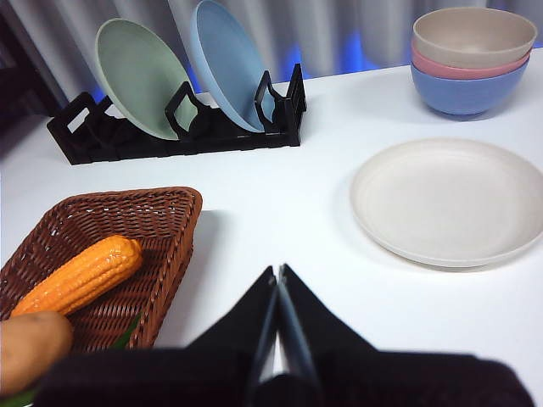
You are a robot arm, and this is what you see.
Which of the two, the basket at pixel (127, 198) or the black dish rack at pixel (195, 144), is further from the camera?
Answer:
The more distant is the black dish rack.
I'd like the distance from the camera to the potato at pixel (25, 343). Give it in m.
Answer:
Roughly 0.309m.
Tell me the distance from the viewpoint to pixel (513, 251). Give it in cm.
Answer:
33.9cm.
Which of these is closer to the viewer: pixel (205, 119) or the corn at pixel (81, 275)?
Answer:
The corn at pixel (81, 275), it seems.
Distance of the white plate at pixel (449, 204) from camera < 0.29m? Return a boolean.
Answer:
false
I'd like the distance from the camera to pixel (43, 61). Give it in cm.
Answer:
Estimated at 79.6cm.
